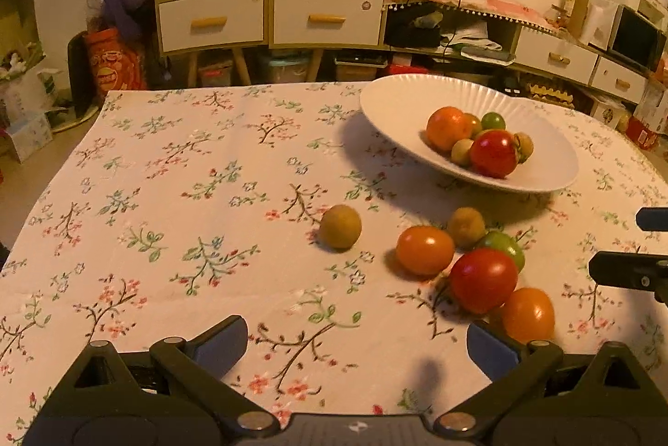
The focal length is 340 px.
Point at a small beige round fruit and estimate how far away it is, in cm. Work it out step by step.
Pixel: (340, 227)
Edge pixels: (332, 248), (349, 206)
Apparent span = √((349 − 332)² + (248 − 206)²) = 45 px
Real span ≈ 2.7 cm
Distance = focal length × real span / apparent span = 340 × 2.7 / 45 = 20.4 cm
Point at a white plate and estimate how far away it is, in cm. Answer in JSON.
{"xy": [399, 104], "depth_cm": 31.7}
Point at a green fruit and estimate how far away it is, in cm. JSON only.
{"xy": [496, 239], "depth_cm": 20.5}
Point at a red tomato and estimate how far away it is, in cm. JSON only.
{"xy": [483, 276], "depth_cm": 17.4}
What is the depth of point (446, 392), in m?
0.158
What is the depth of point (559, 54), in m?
1.097
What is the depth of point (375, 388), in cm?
15.8
